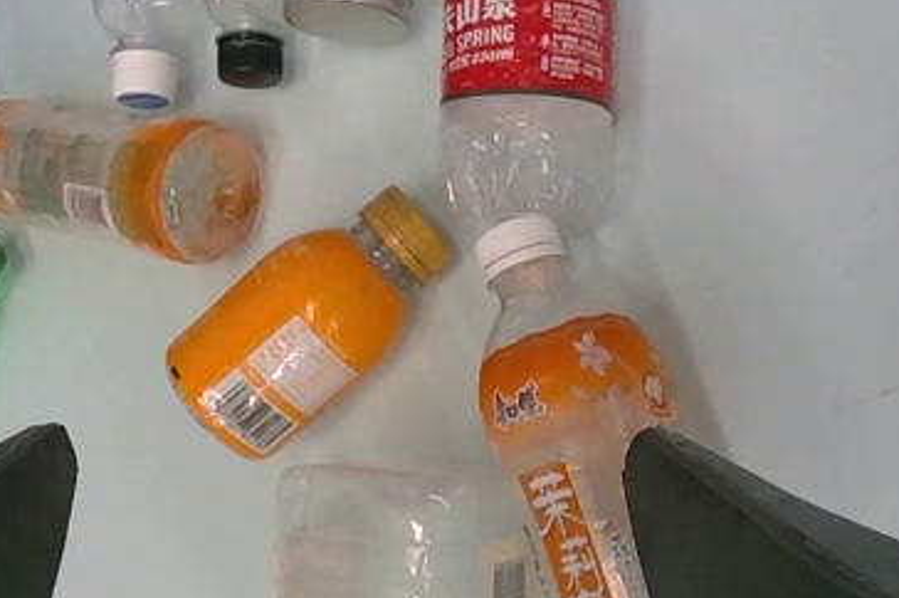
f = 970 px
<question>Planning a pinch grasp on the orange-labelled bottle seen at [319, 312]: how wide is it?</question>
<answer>Roughly 5.8 cm</answer>
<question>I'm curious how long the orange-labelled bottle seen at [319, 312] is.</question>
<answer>Roughly 11.6 cm</answer>
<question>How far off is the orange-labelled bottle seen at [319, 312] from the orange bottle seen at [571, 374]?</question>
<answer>Roughly 10.4 cm</answer>
